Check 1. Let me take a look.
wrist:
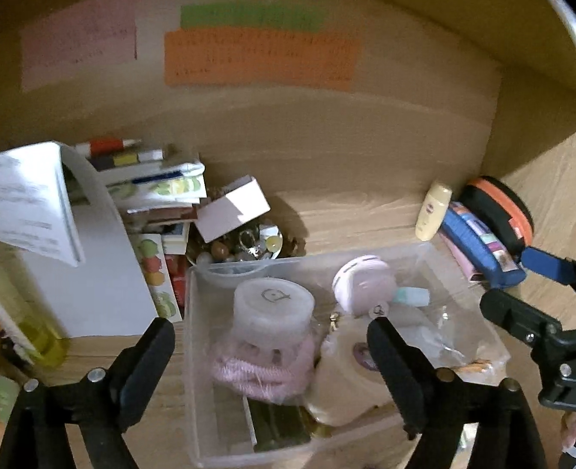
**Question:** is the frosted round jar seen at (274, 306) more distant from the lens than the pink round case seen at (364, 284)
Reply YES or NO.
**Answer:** NO.

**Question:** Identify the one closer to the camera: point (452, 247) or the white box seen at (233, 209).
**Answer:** The white box seen at (233, 209).

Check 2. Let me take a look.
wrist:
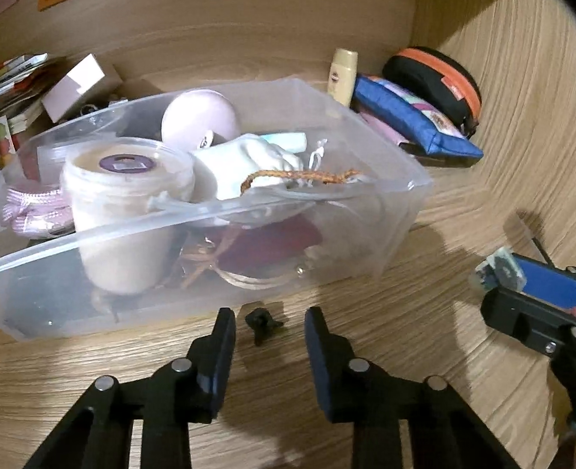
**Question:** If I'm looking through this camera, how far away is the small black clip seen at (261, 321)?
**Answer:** About 13 cm.

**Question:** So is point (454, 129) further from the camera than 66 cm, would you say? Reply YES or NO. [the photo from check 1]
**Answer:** NO.

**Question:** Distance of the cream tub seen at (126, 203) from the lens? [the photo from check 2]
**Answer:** About 8 cm.

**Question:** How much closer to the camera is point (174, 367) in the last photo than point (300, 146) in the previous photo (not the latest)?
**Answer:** 23 cm.

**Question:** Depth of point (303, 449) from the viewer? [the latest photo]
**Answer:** About 9 cm.

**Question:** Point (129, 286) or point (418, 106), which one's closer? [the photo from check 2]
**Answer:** Point (129, 286).

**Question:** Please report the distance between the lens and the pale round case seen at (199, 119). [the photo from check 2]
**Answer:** About 16 cm.

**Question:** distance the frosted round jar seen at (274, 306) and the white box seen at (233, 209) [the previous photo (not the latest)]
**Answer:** About 10 cm.

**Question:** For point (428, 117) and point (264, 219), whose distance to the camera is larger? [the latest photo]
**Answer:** Point (428, 117).

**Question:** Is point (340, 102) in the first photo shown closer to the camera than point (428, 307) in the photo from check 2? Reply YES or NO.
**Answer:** NO.

